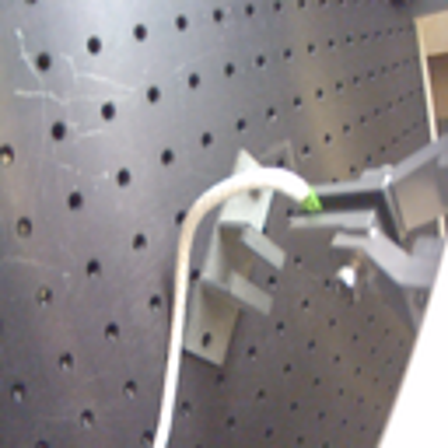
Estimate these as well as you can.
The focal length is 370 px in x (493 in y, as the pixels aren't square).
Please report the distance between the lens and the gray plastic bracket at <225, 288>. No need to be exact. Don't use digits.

One hundred seventy-nine millimetres

